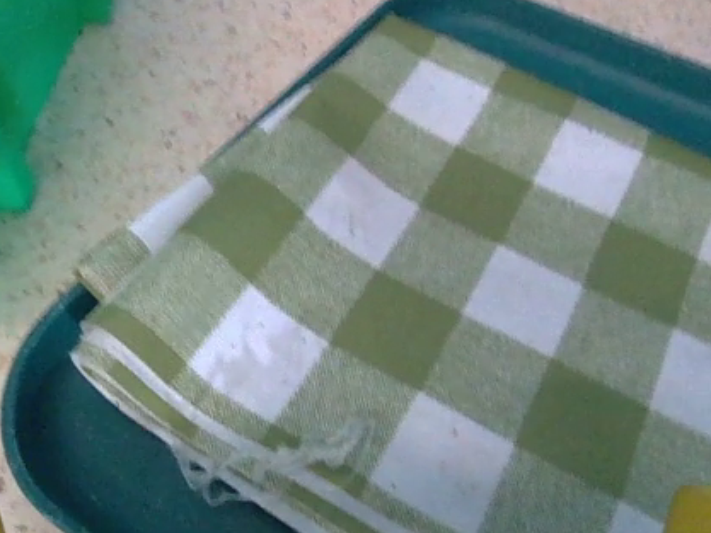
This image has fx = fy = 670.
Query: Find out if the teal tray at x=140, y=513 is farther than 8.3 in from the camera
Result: no
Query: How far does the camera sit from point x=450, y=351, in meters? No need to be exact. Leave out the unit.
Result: 0.16
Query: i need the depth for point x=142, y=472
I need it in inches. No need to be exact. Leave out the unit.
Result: 6
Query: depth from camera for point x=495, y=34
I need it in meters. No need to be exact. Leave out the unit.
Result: 0.24
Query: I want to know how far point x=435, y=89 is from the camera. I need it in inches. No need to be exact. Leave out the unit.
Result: 8
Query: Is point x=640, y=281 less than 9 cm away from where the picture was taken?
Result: no
